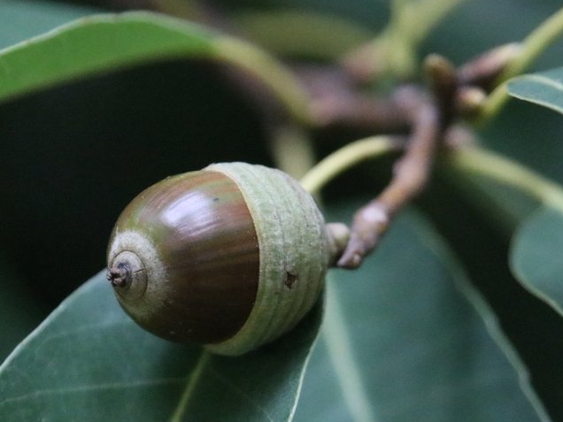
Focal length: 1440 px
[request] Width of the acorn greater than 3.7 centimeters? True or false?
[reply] False.
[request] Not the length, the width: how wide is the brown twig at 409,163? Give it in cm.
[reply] 0.3 centimeters.
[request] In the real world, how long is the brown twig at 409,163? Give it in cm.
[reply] 1.8 centimeters.
